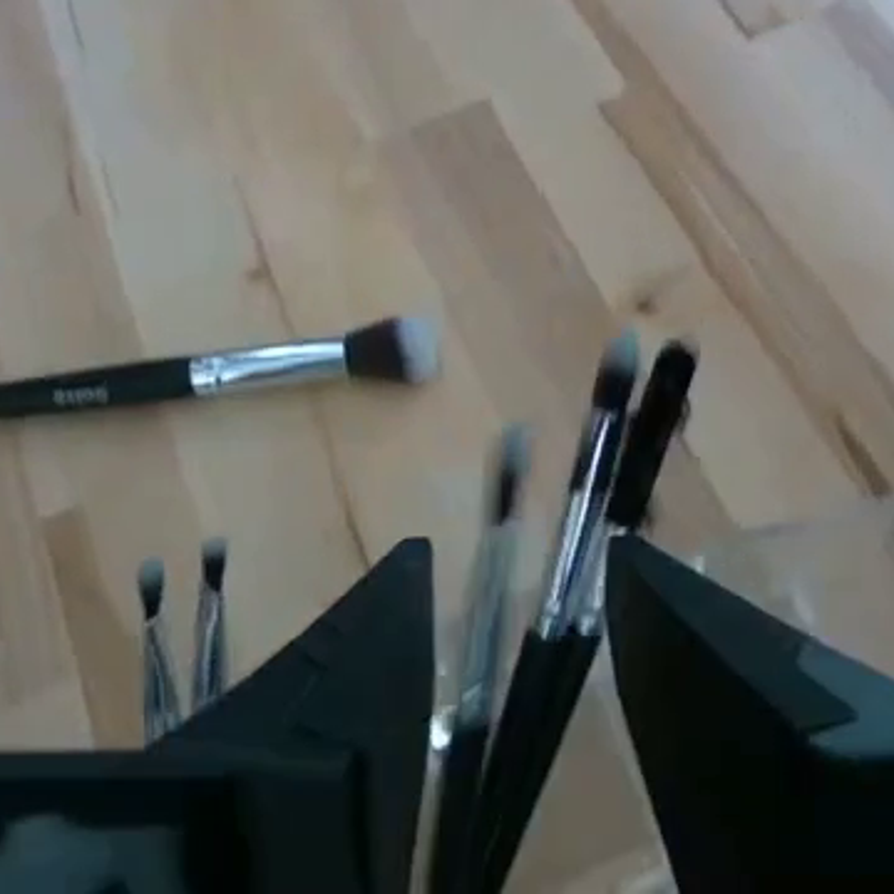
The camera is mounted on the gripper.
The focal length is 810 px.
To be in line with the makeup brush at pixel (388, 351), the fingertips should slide 3.0 cm to the left.
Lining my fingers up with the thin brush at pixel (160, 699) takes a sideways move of 9.0 cm to the left.
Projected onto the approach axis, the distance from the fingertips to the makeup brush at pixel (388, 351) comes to 12.9 cm.
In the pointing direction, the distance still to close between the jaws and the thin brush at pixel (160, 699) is 8.1 cm.
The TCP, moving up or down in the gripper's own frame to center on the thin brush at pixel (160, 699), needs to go 8.4 cm down.
